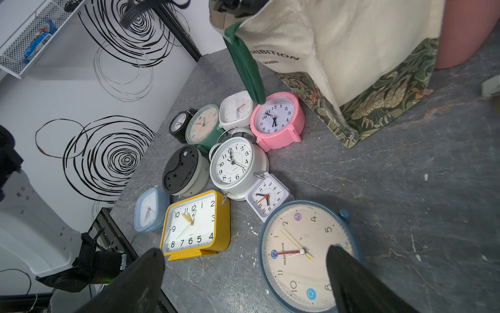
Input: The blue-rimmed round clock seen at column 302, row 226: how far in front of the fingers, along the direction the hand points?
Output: 11.1 cm.
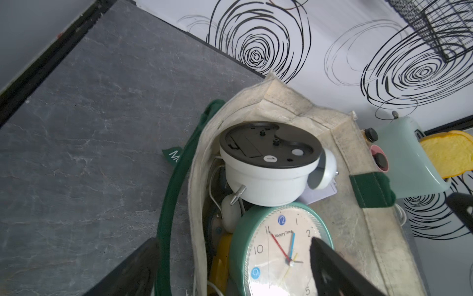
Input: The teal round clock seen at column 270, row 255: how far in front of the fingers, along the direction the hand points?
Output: 4.8 cm.
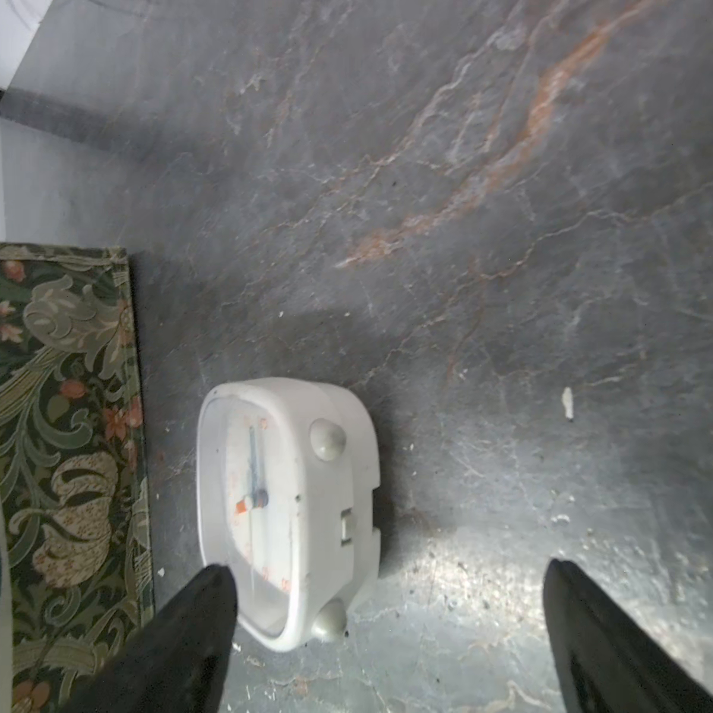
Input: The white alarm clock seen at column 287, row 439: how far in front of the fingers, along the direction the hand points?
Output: 4.4 cm.
